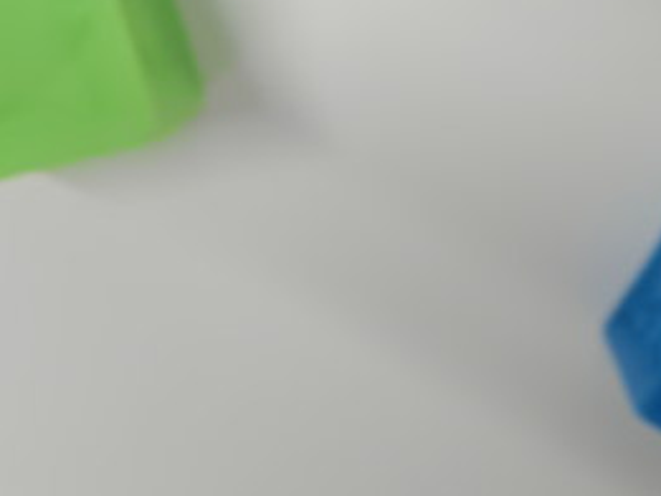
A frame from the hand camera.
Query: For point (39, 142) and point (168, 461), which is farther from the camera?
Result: point (168, 461)
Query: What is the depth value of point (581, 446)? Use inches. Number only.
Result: 12.3
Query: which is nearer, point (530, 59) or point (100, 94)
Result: point (100, 94)
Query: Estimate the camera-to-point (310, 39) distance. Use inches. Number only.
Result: 11.5
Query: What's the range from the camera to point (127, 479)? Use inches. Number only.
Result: 12.7
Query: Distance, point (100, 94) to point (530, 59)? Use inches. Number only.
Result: 3.9
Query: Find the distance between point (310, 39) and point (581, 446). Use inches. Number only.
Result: 4.7
